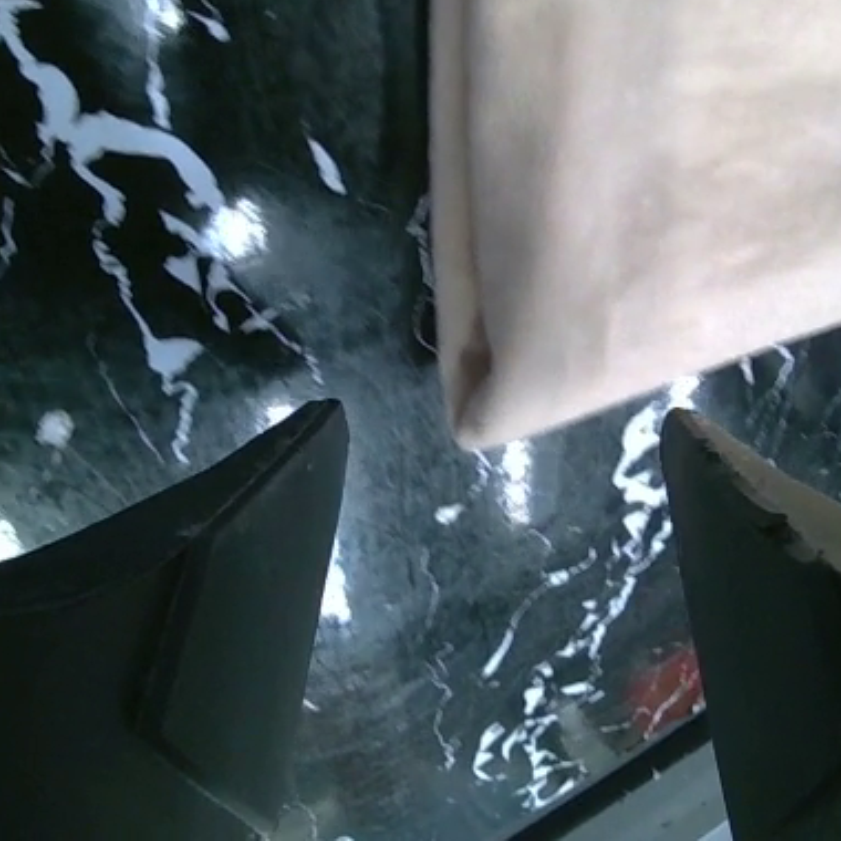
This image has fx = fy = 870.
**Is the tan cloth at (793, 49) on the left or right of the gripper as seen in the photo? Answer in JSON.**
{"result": "right"}

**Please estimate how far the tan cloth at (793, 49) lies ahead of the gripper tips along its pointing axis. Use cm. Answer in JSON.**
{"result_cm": 5.5}

